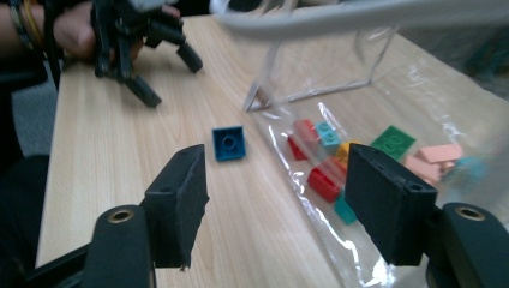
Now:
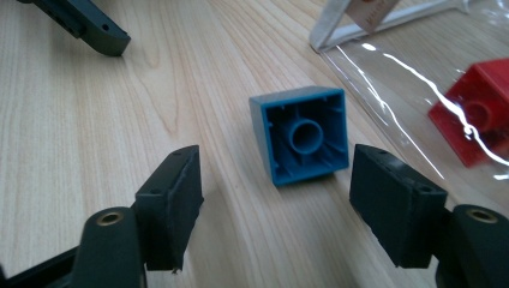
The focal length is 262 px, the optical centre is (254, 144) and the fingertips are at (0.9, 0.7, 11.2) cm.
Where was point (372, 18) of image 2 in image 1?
[263, 101]
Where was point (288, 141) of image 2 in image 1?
[222, 144]
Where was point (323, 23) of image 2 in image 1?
[247, 100]
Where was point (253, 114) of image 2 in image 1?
[212, 135]
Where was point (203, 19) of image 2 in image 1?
[195, 92]
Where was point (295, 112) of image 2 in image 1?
[226, 133]
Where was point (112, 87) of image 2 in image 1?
[151, 121]
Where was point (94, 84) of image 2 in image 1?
[142, 120]
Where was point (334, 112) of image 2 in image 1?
[239, 134]
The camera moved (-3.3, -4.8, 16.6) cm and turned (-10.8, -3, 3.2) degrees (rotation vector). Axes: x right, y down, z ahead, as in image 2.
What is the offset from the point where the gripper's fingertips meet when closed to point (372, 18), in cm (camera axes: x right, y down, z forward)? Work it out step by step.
Same point in image 1: (263, 101)
Lens distortion: small
Corrected for the turn = (263, 101) rotated by (10.8, 3, -3.2) degrees = (274, 47)
Shift in x = 274 - 372 = -98 px
Pixels from centre = 274 - 254 = 20 px
Depth = (focal length * move right - pixels from centre * move ahead) / shift = (262 * (-3.3) - 20 * 16.6) / (-98) = (-864.6 - 332) / (-98) = -1196.6 / (-98) = 12.2 cm
Right of the camera = (x - centre x) * depth / focal length = (372 - 254) * 12.2 / 262 = 5.5 cm
Down from the camera = (y - centre y) * depth / focal length = (18 - 144) * 12.2 / 262 = -5.9 cm
From the fingertips = (right, down, depth) - fingertips = (5.5, -5.9, 12.2) - (0.9, 0.7, 11.2) = (4.6, -6.6, 1.0) cm
Is that point where the fingertips would close? no
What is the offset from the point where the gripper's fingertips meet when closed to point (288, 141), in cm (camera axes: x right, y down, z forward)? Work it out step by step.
Same point in image 1: (222, 144)
Lens distortion: small
Corrected for the turn = (222, 144) rotated by (10.8, 3, -3.2) degrees = (234, 96)
Shift in x = 234 - 288 = -54 px
Pixels from centre = 234 - 254 = -20 px
Depth = (focal length * move right - pixels from centre * move ahead) / shift = (262 * (-3.3) - (-20) * 16.6) / (-54) = (-864.6 - (-332)) / (-54) = -532.6 / (-54) = 9.9 cm
Right of the camera = (x - centre x) * depth / focal length = (288 - 254) * 9.9 / 262 = 1.3 cm
Down from the camera = (y - centre y) * depth / focal length = (141 - 144) * 9.9 / 262 = -0.1 cm
From the fingertips = (right, down, depth) - fingertips = (1.3, -0.1, 9.9) - (0.9, 0.7, 11.2) = (0.4, -0.8, -1.3) cm
Is that point where the fingertips would close? maybe
